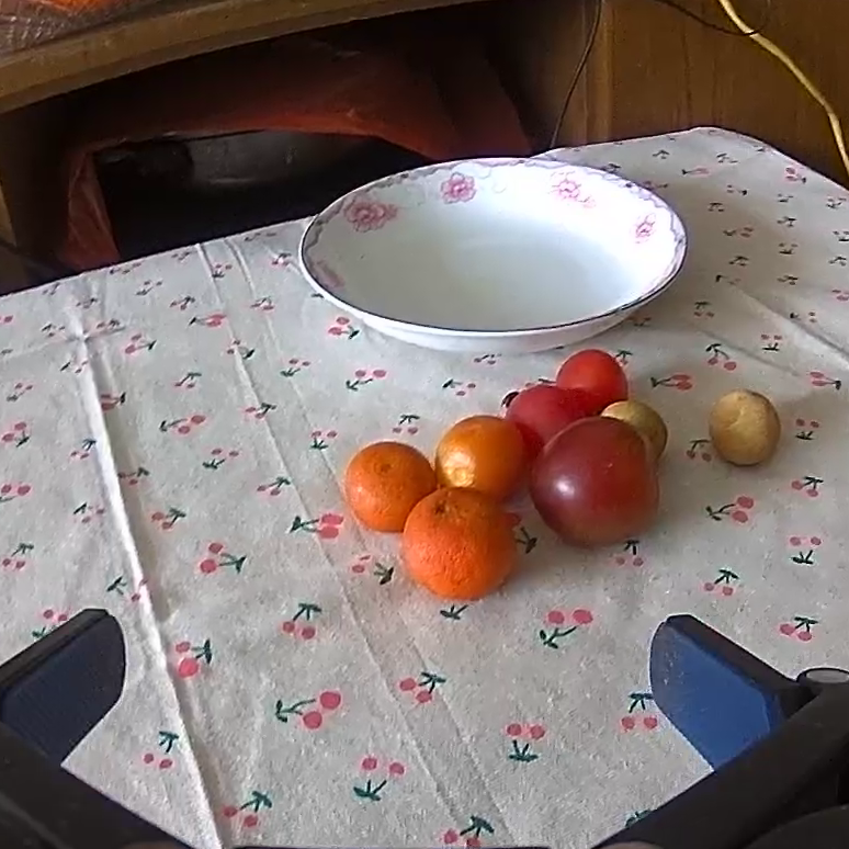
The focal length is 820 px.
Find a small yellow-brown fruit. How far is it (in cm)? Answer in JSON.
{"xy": [742, 423], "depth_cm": 27.3}
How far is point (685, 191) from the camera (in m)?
0.462
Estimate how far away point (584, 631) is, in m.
0.235
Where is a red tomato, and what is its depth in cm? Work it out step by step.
Position in the image: (595, 483)
Endpoints: (570, 424), (616, 542)
Size in pixels = √((616 - 570)² + (542 - 424)²) = 127 px
True size ≈ 4.0 cm
Distance = focal length · true size / size in pixels = 820 · 4.0 / 127 = 25.8 cm
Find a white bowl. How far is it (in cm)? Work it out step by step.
Position in the image: (473, 255)
Endpoints: (302, 265), (686, 246)
Size in pixels = √((686 - 302)² + (265 - 246)²) = 384 px
True size ≈ 17.9 cm
Distance = focal length · true size / size in pixels = 820 · 17.9 / 384 = 38.2 cm
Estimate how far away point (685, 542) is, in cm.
25.9
